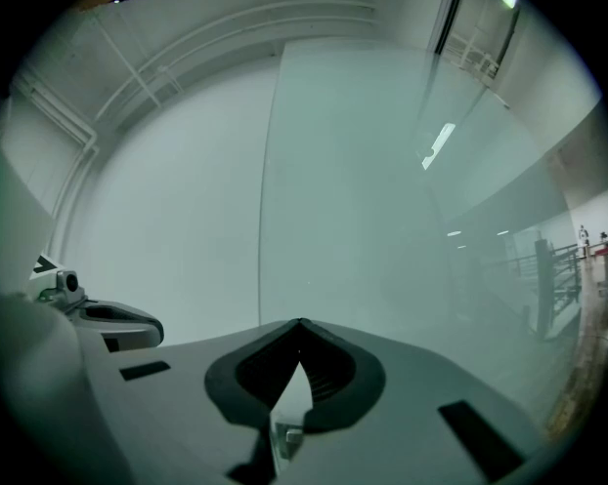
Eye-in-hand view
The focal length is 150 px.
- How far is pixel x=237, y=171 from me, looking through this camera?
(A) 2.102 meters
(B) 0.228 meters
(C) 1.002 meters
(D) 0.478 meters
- (D) 0.478 meters
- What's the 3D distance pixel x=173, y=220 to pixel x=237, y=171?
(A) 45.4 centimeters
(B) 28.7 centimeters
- (B) 28.7 centimeters
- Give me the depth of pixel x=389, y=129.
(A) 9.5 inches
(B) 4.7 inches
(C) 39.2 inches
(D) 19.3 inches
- (D) 19.3 inches
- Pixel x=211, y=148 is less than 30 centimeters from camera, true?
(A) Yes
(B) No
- (B) No
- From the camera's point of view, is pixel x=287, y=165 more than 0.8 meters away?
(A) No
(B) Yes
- (A) No
